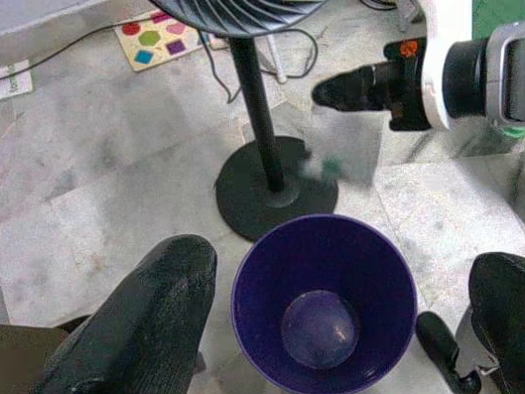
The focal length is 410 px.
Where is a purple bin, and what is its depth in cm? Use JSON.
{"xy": [326, 308], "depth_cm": 84.1}
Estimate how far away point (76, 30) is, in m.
1.057
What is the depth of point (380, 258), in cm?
64.1
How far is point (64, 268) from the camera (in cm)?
87.9
